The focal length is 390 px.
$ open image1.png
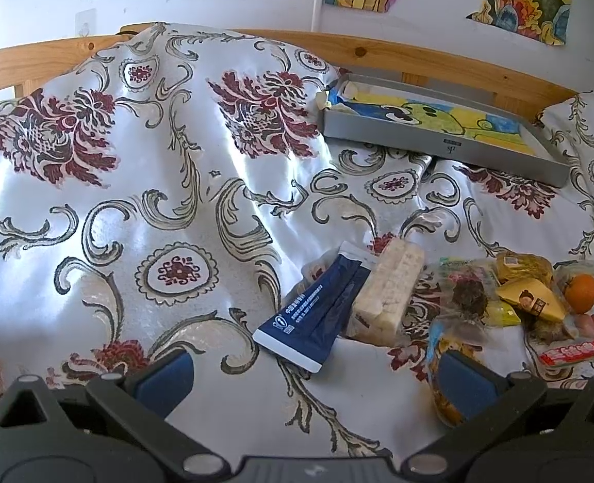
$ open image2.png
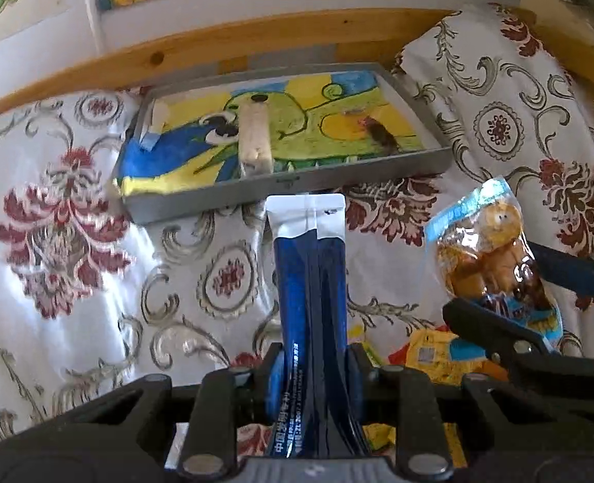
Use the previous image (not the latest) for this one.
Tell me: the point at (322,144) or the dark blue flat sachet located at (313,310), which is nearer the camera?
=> The dark blue flat sachet located at (313,310)
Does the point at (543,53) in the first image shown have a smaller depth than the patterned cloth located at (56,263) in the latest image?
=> No
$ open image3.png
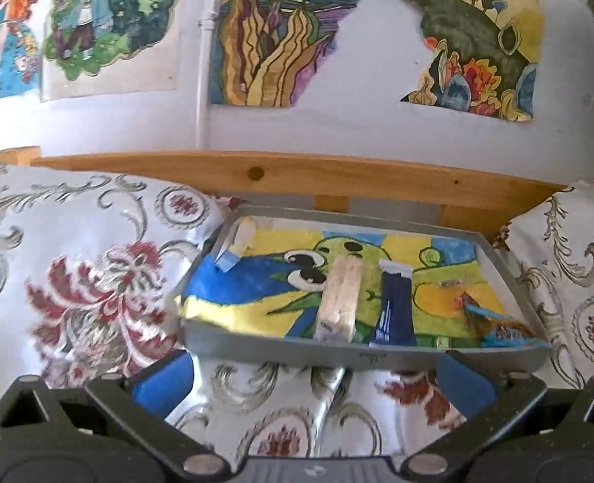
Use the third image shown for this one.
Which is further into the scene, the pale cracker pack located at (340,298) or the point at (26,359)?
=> The pale cracker pack located at (340,298)
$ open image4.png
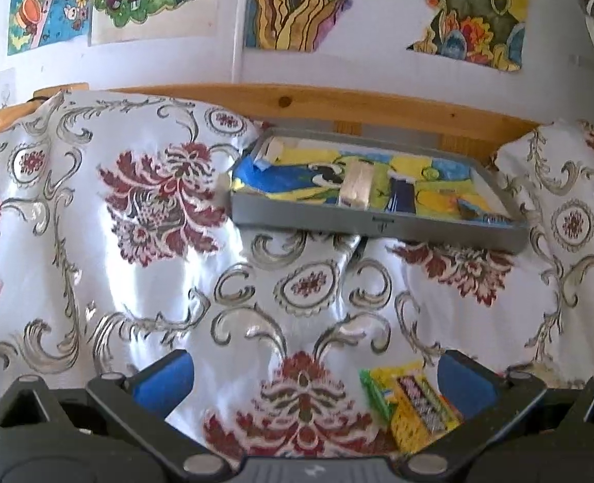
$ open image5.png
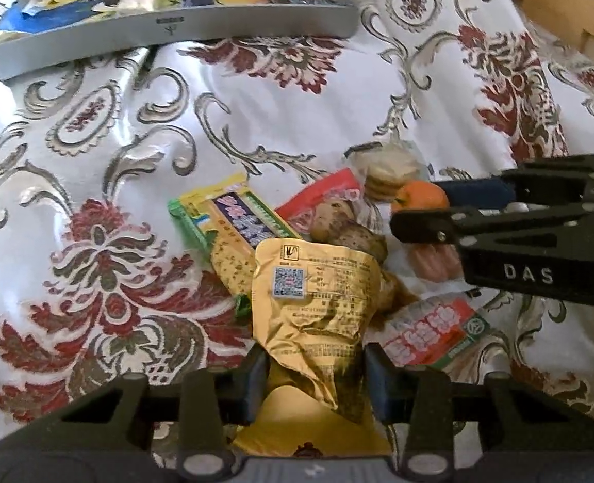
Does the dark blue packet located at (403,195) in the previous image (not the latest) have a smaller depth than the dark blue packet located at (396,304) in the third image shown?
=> No
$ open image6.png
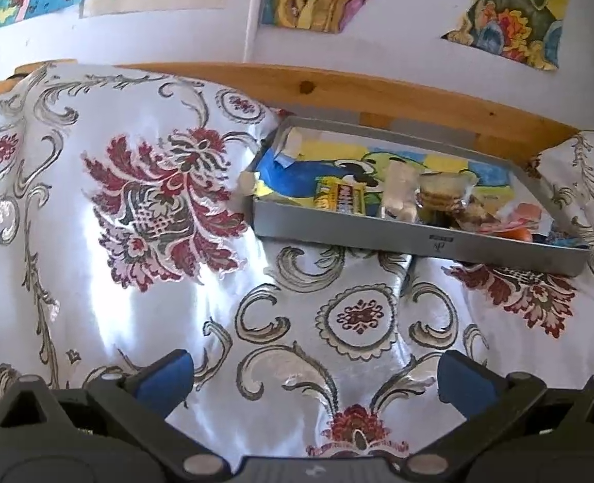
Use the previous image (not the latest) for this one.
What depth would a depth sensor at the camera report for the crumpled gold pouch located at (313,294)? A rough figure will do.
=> Approximately 15 centimeters
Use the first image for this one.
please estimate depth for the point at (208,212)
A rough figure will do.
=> Approximately 33 centimeters
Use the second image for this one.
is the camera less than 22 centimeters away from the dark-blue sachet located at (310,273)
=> Yes
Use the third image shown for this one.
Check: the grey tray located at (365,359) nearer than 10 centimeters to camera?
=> No
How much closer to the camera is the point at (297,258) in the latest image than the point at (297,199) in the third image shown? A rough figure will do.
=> 19 centimeters
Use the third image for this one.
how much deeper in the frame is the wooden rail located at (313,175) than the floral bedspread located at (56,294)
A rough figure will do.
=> Approximately 22 centimeters
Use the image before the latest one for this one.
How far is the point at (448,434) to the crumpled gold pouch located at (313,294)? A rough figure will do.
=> Approximately 9 centimeters
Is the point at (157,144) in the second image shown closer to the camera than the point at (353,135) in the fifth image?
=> No
